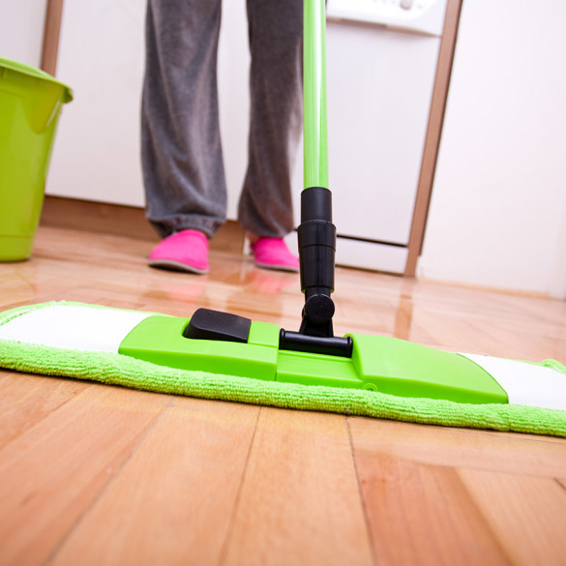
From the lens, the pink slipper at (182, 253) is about 1.388m away.
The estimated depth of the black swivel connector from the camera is 0.843m.
